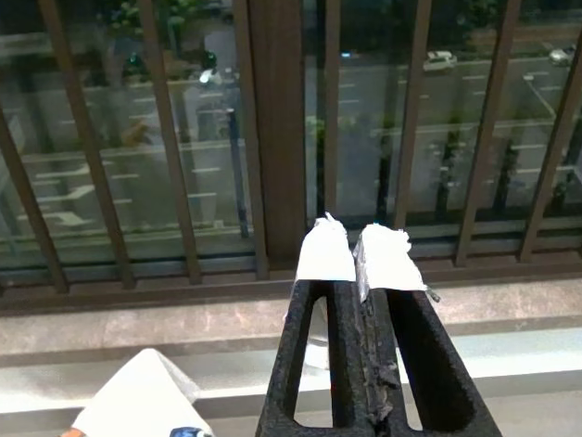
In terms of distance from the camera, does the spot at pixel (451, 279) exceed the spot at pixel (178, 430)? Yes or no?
yes
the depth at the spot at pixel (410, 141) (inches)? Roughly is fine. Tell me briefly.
38 inches, roughly.
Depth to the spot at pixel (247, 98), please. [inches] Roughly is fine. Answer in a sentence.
The camera is 36 inches from the spot at pixel (247, 98).
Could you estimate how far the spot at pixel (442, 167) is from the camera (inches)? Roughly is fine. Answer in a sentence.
I'd say 41 inches.
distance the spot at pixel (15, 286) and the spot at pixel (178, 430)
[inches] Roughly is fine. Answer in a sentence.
My estimate is 19 inches.
